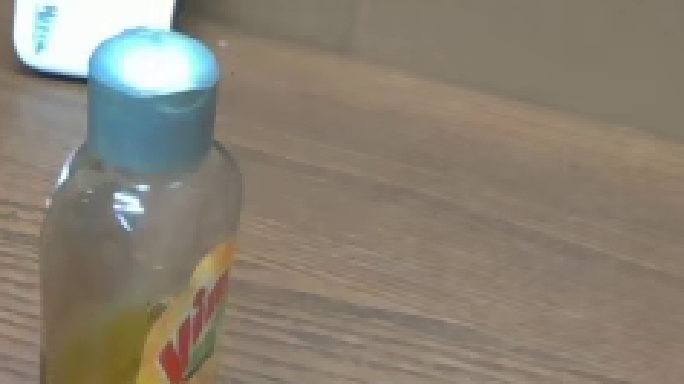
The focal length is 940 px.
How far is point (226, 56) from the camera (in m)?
0.626
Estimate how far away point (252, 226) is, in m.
0.451
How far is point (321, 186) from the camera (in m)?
0.495
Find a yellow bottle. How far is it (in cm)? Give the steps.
Location: (151, 189)
Endpoints: (44, 306), (219, 325)
Size in pixels = √((219 − 44)² + (325 − 306)²) = 176 px
Real size ≈ 4.4 cm
Depth = focal length × real size / size in pixels = 940 × 4.4 / 176 = 23.5 cm
